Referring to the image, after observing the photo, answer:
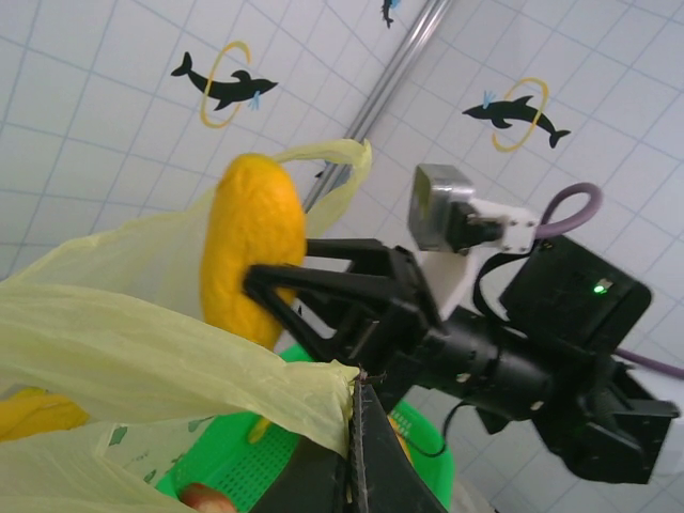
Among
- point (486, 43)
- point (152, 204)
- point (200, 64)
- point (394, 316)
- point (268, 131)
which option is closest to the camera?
point (394, 316)

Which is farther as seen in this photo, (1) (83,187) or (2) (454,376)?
(1) (83,187)

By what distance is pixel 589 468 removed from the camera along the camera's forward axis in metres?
0.254

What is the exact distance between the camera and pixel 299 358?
56.9 centimetres

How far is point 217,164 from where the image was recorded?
68.6cm

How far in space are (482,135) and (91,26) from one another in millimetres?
634

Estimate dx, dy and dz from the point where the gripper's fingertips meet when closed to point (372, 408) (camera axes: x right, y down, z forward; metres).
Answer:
(0.004, -0.005, -0.019)

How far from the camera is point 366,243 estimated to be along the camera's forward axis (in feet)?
0.877

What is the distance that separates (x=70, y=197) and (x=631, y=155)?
83.9 cm

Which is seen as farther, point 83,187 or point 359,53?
point 359,53

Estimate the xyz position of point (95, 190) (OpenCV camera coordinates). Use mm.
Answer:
(-330, -91, 559)

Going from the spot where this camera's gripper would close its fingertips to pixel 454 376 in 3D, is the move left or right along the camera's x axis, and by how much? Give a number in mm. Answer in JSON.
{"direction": "right", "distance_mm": 66}

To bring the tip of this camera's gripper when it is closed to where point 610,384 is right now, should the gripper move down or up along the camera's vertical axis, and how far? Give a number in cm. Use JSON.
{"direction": "down", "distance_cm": 5.1}

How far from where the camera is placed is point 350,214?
915mm

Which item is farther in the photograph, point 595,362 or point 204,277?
point 595,362

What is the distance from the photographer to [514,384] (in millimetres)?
258

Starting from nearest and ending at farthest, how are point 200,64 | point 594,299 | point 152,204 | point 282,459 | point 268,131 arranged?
point 594,299
point 282,459
point 200,64
point 152,204
point 268,131

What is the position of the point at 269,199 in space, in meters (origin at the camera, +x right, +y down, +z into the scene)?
(-0.037, -0.031, 0.218)

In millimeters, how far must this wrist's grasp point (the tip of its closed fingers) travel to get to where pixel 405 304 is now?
124

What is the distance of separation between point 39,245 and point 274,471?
0.423 m

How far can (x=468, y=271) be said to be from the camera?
225 millimetres

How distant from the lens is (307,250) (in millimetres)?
255

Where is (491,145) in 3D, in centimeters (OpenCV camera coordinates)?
(28.0, -21.0, 77.7)

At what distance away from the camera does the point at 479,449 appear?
2.540 feet

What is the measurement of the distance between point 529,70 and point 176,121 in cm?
60.9

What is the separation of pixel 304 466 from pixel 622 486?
32.96 inches

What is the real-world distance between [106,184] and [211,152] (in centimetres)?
16.4
